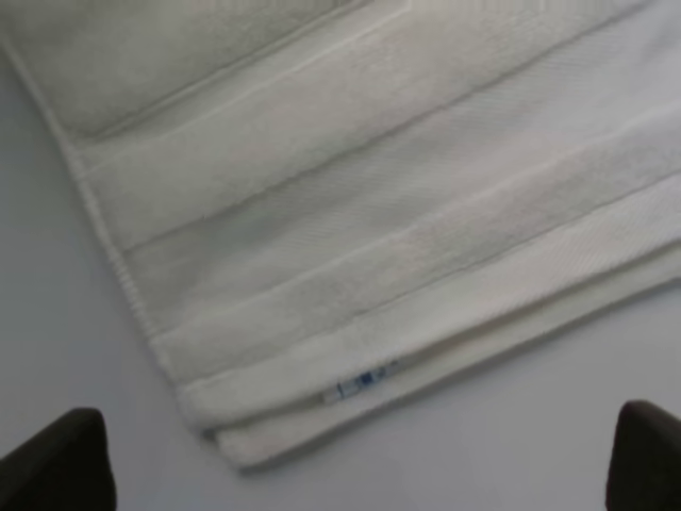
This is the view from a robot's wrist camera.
what is distance between the surface at (396,202) and the small blue tag at (363,379)
Use inches. Round it.
About 2 in
From this vantage point, how far off is the small blue tag at (363,379)? Use inches. Round it.
About 8 in
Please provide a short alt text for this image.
A folded pale striped cloth rests on a plain light surface between two dark gripper tips.
How much distance separates the camera from the surface at (655,162)? Use inches. Round it.
About 8 in
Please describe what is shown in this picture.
A folded, pale fabric item with parallel stripes and a small white and blue tag at its edge lies on a plain light grey surface, with two dark gripper tips visible in the lower corners.
How far away from the viewer does the surface at (396,202) sit? Use inches. Round it.
About 8 in
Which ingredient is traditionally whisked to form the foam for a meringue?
Egg whites
